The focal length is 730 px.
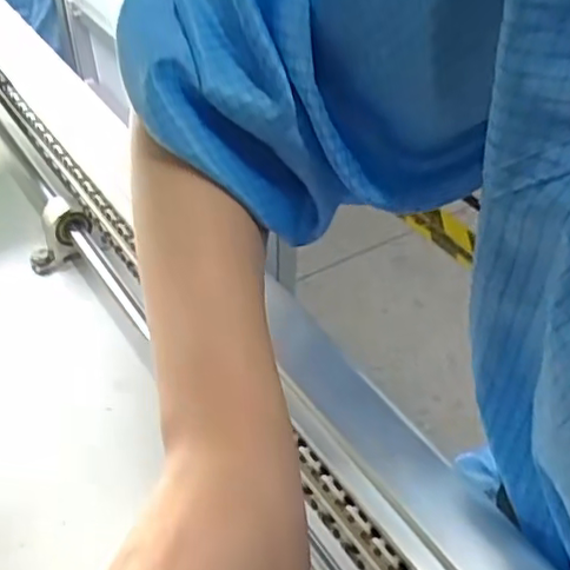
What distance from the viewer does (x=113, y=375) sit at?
490 mm

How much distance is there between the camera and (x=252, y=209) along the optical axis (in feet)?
0.95

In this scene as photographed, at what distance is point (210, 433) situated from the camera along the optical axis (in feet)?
0.79

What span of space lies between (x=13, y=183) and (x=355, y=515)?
411 mm

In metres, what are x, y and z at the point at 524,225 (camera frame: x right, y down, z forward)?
(0.069, -0.016, 0.227)

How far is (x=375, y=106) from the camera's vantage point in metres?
0.28

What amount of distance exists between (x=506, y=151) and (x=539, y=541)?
176 mm

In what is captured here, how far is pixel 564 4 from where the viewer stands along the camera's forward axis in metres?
0.20

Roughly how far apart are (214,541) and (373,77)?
0.17 m

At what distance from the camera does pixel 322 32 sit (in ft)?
0.88

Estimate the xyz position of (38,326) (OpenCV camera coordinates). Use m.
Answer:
(-0.181, 0.031, 0.520)

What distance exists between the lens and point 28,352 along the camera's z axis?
501 millimetres

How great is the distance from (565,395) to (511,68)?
0.09 metres

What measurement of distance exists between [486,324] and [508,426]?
0.186 feet

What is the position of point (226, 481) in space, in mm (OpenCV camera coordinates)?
(-19, 63, 230)

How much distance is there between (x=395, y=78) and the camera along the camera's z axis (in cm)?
26.2

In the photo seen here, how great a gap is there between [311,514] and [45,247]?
0.30 metres

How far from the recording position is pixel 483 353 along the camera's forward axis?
0.925 feet
